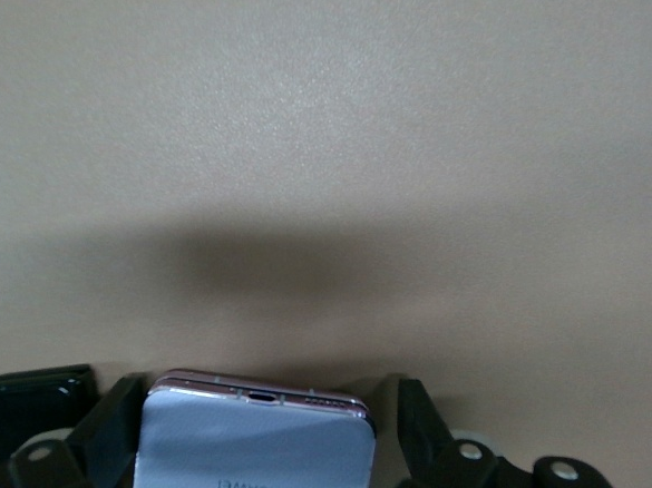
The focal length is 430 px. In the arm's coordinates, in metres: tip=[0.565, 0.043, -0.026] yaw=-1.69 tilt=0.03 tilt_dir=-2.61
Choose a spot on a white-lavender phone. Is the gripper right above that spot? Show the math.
White-lavender phone: pixel (254, 441)
Where the gripper would land: (271, 388)
Gap right in the picture ≈ -0.004 m
Gap up in the picture ≈ -0.001 m
Picture right, in the arm's axes = (cos(yaw), sin(yaw)) = (cos(-1.69), sin(-1.69)) = (-0.119, -0.993)
Picture up, in the arm's axes = (-sin(yaw), cos(yaw)) = (0.993, -0.119)
Move = gap right * picture right + gap up * picture up = -0.004 * (-0.119, -0.993) + (-0.001) * (0.993, -0.119) = (-0.001, 0.004) m
New position = tip + move = (0.565, 0.043) + (-0.001, 0.004) = (0.564, 0.047) m
Distance to move = sqrt((-0.001)^2 + 0.004^2) = 0.004 m
Lined up (within 0.02 m)? 0.004 < 0.02, so yes
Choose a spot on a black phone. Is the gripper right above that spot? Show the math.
Black phone: pixel (8, 416)
Where the gripper would land: (271, 388)
Gap right in the picture ≈ -0.083 m
Gap up in the picture ≈ 0.005 m, after correcting for the viewing angle (in raw pixels, the point is below the landing spot)
Picture right, in the arm's axes = (cos(yaw), sin(yaw)) = (cos(-1.69), sin(-1.69)) = (-0.119, -0.993)
Picture up, in the arm's axes = (-sin(yaw), cos(yaw)) = (0.993, -0.119)
Move = gap right * picture right + gap up * picture up = -0.083 * (-0.119, -0.993) + 0.005 * (0.993, -0.119) = (0.015, 0.082) m
New position = tip + move = (0.565, 0.043) + (0.015, 0.082) = (0.580, 0.125) m
Distance to move = sqrt(0.015^2 + 0.082^2) = 0.083 m
Lined up (within 0.02 m)? 0.083 >= 0.02, so no
